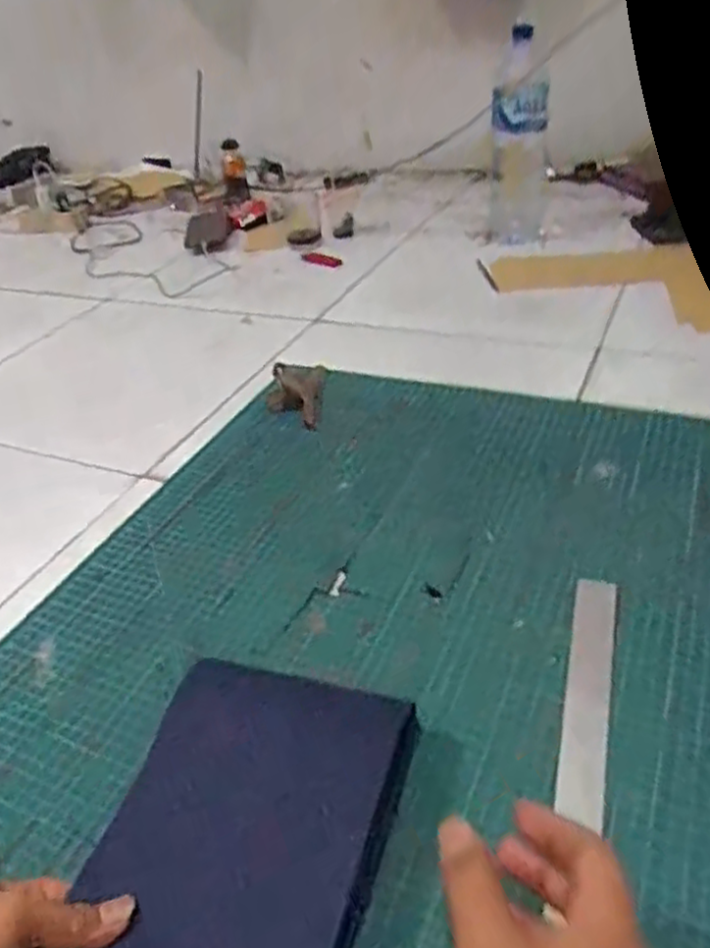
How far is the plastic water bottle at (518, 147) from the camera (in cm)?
111.7
